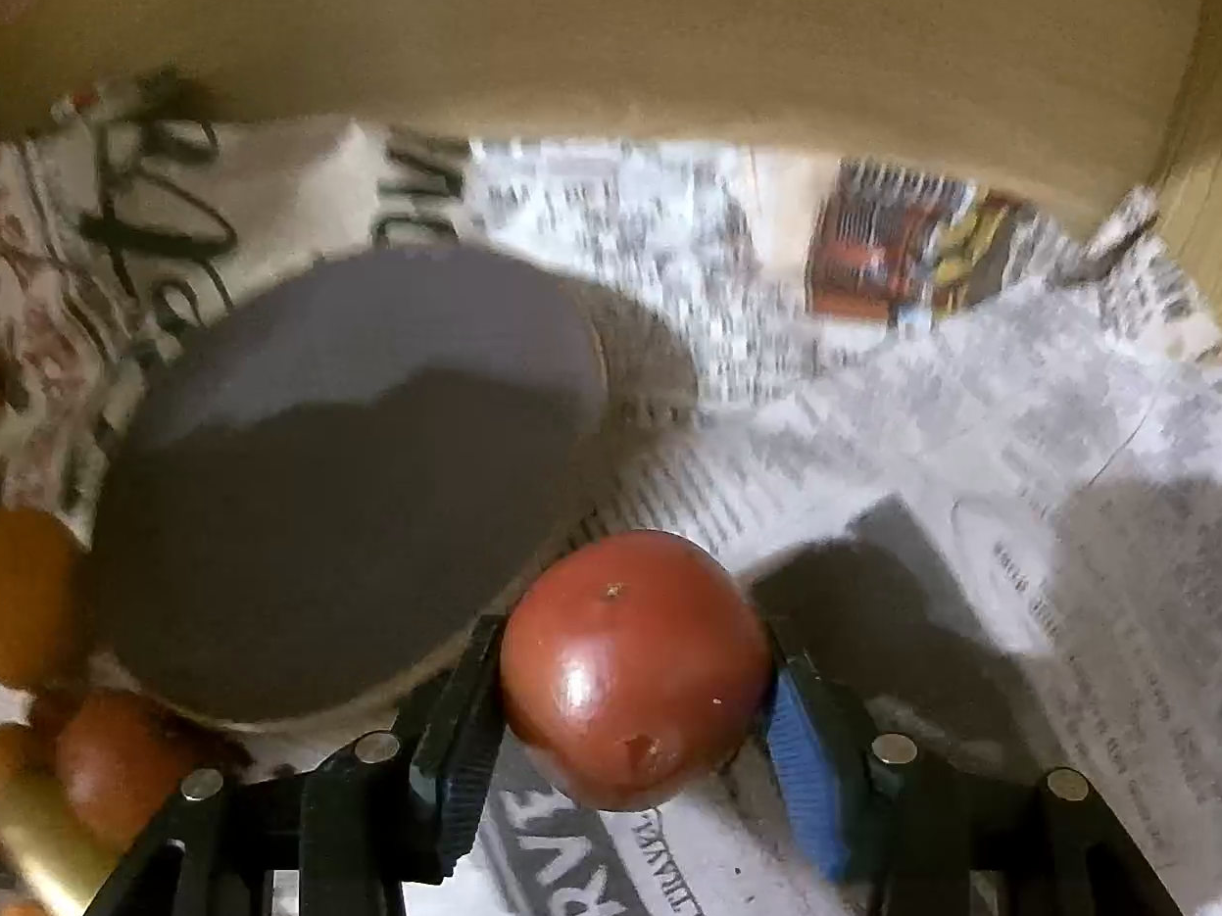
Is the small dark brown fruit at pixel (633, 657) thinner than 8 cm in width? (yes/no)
yes
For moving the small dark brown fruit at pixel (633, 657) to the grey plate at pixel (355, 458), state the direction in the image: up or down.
up
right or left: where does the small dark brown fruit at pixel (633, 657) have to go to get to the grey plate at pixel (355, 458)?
left
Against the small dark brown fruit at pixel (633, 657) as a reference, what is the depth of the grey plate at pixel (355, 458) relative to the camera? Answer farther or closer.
farther
